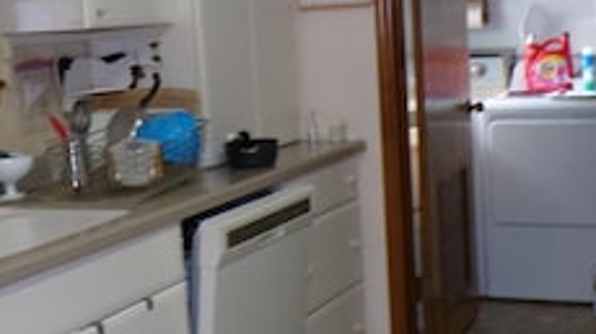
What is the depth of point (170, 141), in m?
3.189
